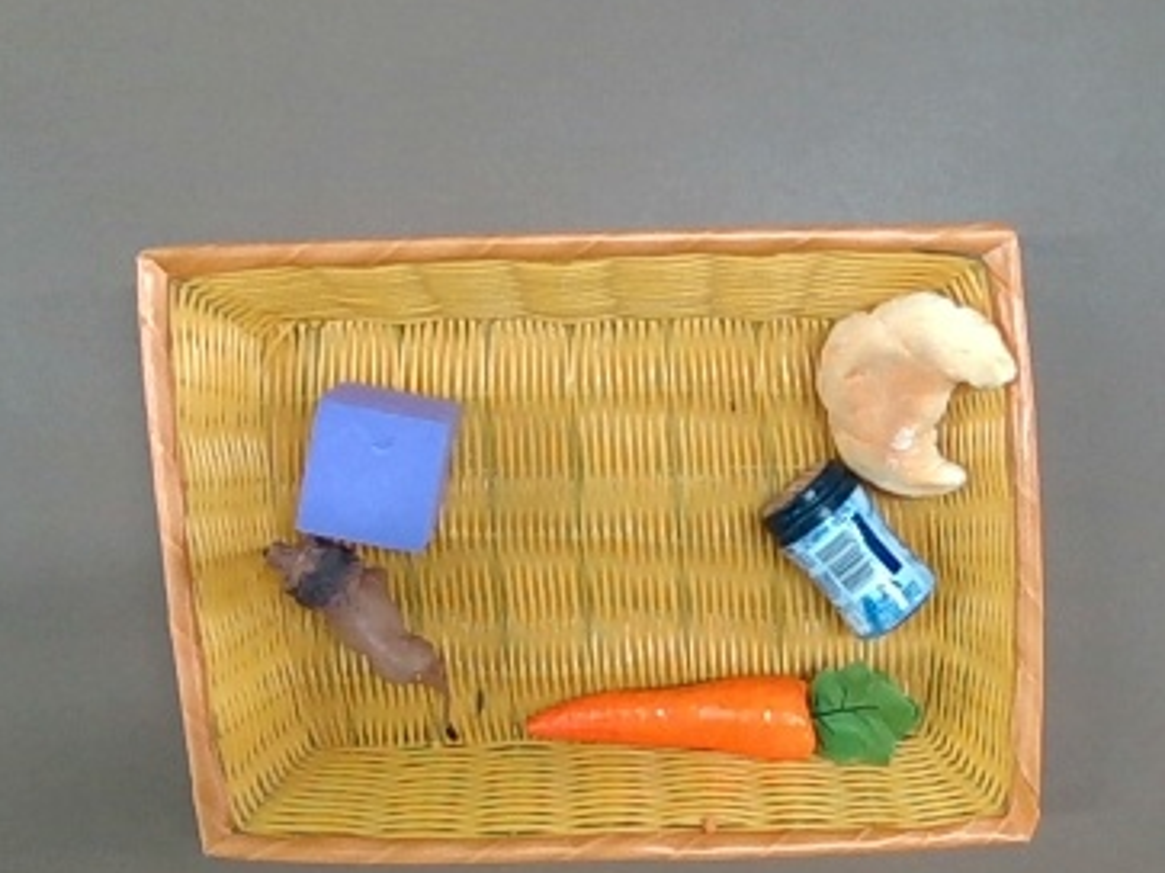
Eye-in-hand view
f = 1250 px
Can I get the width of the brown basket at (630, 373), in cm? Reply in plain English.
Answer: The true width of the brown basket at (630, 373) is 39.7 centimetres.
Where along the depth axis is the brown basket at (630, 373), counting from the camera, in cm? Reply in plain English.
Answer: Measured from the camera, the brown basket at (630, 373) is 61.4 centimetres away.
